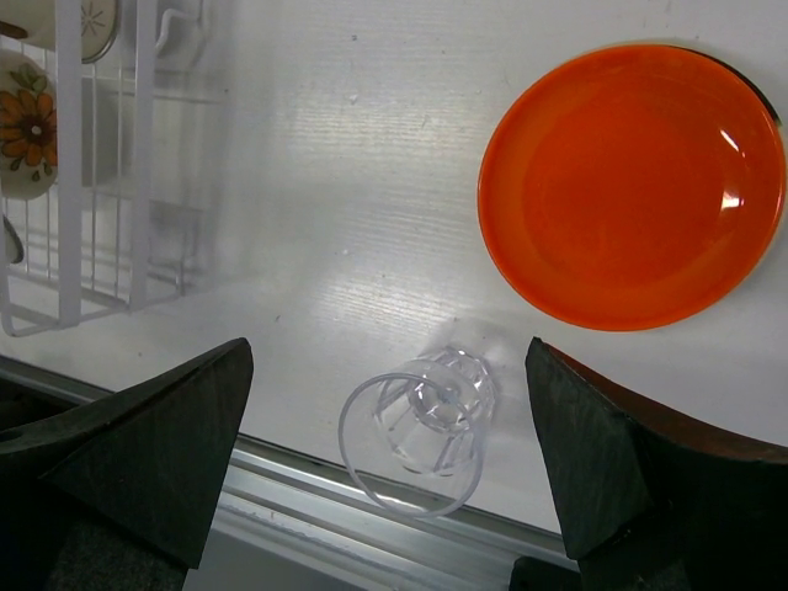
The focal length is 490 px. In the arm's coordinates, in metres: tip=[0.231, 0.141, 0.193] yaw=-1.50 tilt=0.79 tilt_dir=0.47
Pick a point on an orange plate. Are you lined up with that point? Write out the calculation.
Orange plate: pixel (631, 185)
Spot straight below the gripper: (501, 279)
Offset right in the image ≈ 0.074 m
Offset up in the image ≈ 0.059 m
Image right, in the arm's axes = (cos(yaw), sin(yaw)) = (cos(-1.50), sin(-1.50)) = (0.071, -0.997)
Image up, in the arm's axes = (-sin(yaw), cos(yaw)) = (0.997, 0.071)
Move = offset right × image right + offset up × image up = 0.074 × (0.071, -0.997) + 0.059 × (0.997, 0.071) = (0.064, -0.070) m
Goal = tip + move = (0.231, 0.141) + (0.064, -0.070) = (0.295, 0.071) m
Length of the move = √(0.064² + (-0.070)²) = 0.095 m
Lined up (within 0.02 m)? 0.095 ≥ 0.02, so no
